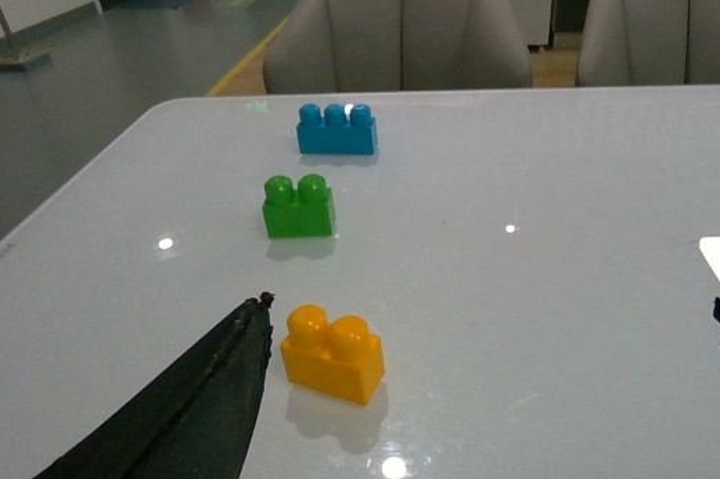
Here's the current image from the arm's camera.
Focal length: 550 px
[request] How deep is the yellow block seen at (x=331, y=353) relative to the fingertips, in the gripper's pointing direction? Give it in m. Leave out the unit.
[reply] 0.182
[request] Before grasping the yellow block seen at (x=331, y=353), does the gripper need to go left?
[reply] Yes
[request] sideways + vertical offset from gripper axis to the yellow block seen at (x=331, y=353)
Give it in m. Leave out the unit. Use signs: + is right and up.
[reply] -0.075, -0.219
